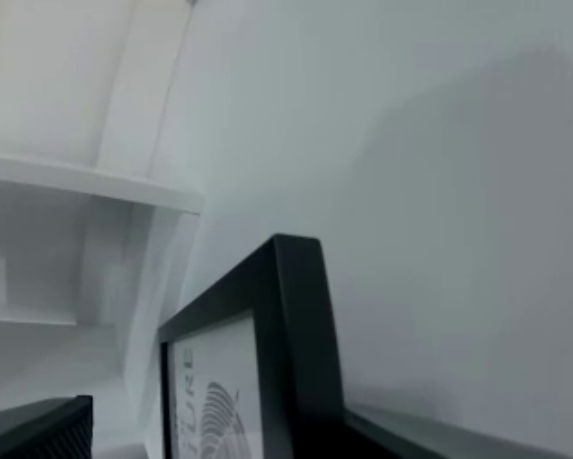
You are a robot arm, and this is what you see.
Tell me if point (x=351, y=97) is farther away than point (x=50, y=81). Yes or no?
=> no
Find the distance between point (x=379, y=387) and the camera.
=> It's roughly 8.6 centimetres from the lens.
how much behind point (x=353, y=314) is point (x=111, y=376)
=> Estimated 17.7 centimetres.
Depth to point (x=22, y=314), please.
=> I'd say 29.9 centimetres.
If you measured straight from point (x=50, y=81) to point (x=351, y=97) with a ruler, what would you get?
=> Approximately 40.6 centimetres.
Find the real distance, not the image one, between point (x=66, y=64) and point (x=353, y=314).
=> roughly 45.4 centimetres
How far is point (x=66, y=64) from where the picture was taken?
=> Roughly 28.0 centimetres from the viewpoint.
